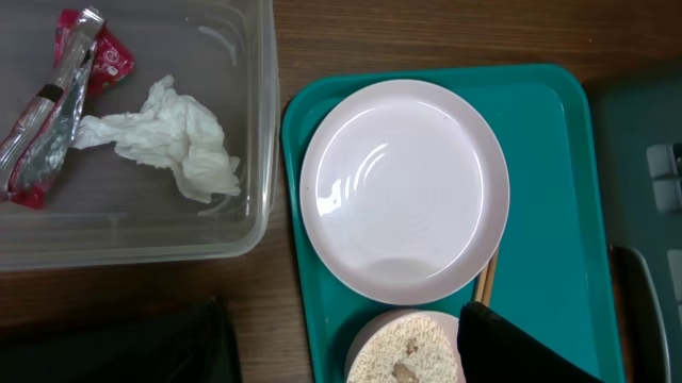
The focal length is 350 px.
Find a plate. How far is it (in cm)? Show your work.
Location: (403, 186)
Opposite edges: (404, 80), (404, 304)
Size in pixels = 304 - 80 = 224 px
Actual size ~ 18.6 cm
Distance from the camera = focal length * actual size / size in pixels = 350 * 18.6 / 224 = 29.1 cm
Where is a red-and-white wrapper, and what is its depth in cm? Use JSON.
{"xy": [64, 96], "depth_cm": 21.2}
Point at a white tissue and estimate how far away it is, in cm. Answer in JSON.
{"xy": [175, 144], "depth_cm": 22.8}
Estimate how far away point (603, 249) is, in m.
0.344
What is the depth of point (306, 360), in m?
0.286
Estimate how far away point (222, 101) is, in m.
0.273
